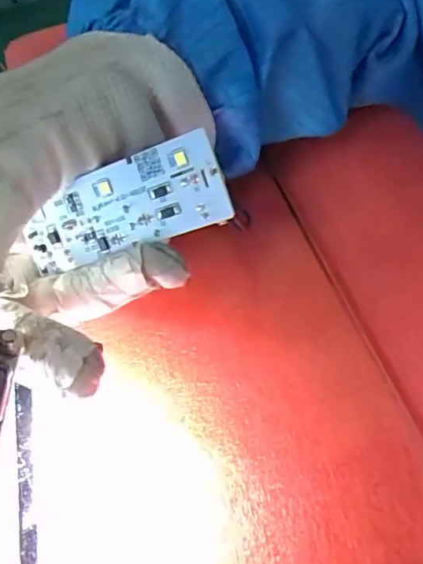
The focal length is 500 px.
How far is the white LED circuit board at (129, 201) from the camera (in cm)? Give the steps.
Endpoints: (27, 245), (221, 170)
Real size ≈ 5.8 cm
Size in the image = √((221 - 27)² + (245 - 170)²) = 208 px
Distance from the camera = focal length × real size / size in the image = 500 × 5.8 / 208 = 13.9 cm
